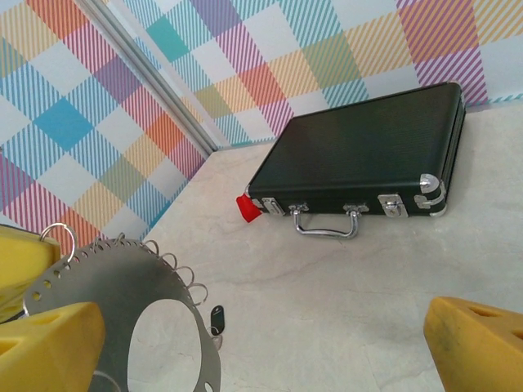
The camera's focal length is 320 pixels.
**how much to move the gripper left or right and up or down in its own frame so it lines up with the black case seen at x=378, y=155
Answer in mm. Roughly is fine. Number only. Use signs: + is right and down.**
+154, +63

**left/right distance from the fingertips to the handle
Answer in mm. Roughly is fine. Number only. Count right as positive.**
+123

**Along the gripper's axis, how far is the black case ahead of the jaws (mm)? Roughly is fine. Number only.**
329

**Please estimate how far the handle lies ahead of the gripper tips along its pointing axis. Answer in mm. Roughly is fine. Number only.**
302

